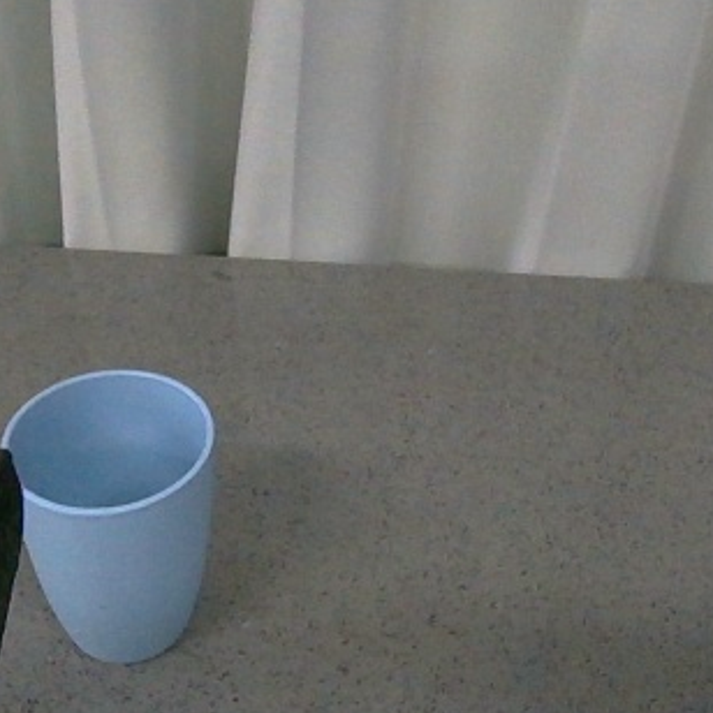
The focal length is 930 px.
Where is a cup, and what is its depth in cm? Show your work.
Location: (114, 447)
Edges: (94, 372), (156, 653)
Span in pixels = sqrt((156 - 94)**2 + (653 - 372)**2) = 288 px
Actual span ~ 11.7 cm
Depth = focal length * actual span / span in pixels = 930 * 11.7 / 288 = 37.8 cm
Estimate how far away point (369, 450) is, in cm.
49.4
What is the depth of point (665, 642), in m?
0.392
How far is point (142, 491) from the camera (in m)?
0.404
